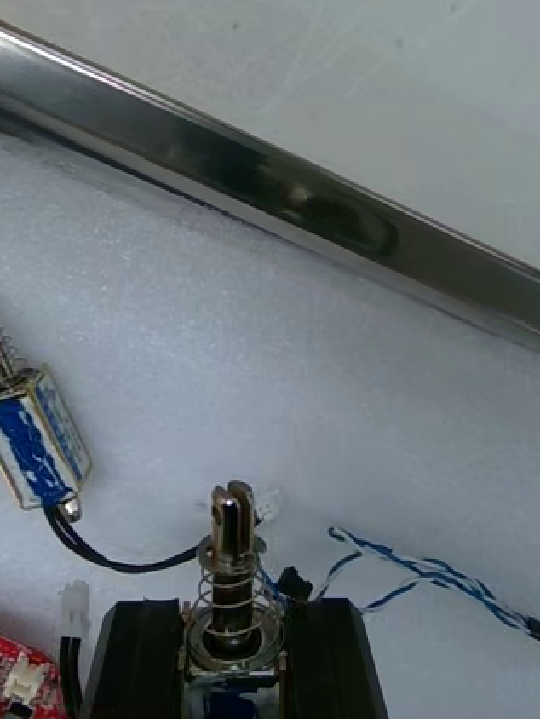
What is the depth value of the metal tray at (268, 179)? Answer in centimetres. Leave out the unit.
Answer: 12.7
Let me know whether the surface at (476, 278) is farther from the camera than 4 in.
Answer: Yes.
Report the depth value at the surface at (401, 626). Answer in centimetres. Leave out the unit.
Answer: 19.6
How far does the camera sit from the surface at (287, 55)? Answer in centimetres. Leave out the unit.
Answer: 14.7
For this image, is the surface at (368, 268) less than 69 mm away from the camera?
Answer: No.
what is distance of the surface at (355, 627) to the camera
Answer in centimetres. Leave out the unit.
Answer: 9.8
